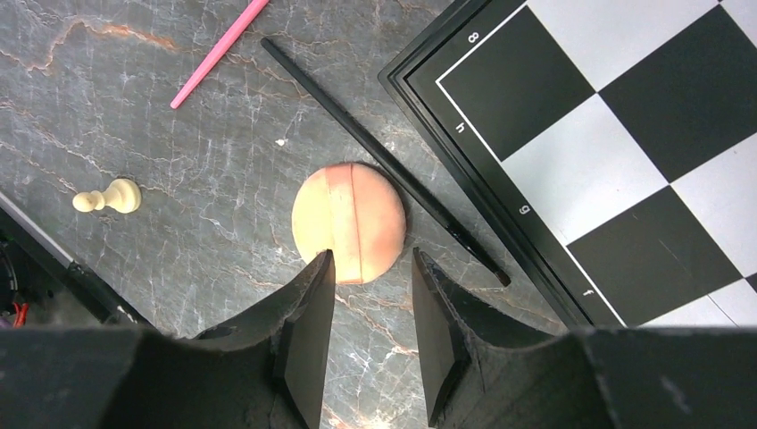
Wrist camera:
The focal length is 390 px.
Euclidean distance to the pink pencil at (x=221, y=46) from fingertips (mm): 134
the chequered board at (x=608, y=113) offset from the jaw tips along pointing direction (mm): 18
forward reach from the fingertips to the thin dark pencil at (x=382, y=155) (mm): 54
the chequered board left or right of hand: right
